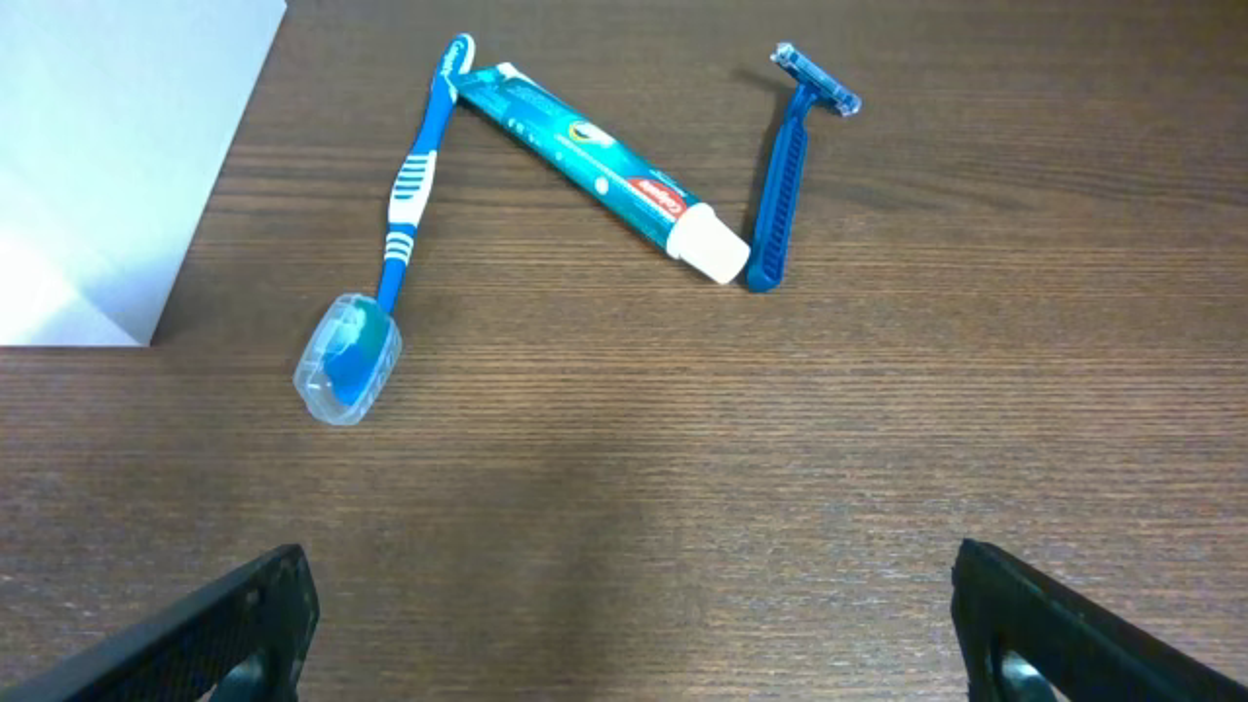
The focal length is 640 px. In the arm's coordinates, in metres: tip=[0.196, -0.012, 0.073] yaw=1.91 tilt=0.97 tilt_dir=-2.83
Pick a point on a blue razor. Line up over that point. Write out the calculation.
Blue razor: pixel (821, 90)
Where the gripper would land: (606, 644)
Offset right in the image ≈ 0.089 m
Offset up in the image ≈ 0.213 m
Image right, in the arm's axes = (cos(yaw), sin(yaw)) = (cos(1.91), sin(1.91)) = (-0.333, 0.943)
Image up, in the arm's axes = (-sin(yaw), cos(yaw)) = (-0.943, -0.333)
Move = offset right · image right + offset up · image up = 0.089 · (-0.333, 0.943) + 0.213 · (-0.943, -0.333) = (-0.230, 0.013) m
Goal = tip + move = (0.196, -0.012) + (-0.230, 0.013) = (-0.034, 0.001) m
Distance to move = √((-0.230)² + 0.013²) = 0.230 m
Already lined up (within 0.02 m)? 0.230 ≥ 0.02, so no
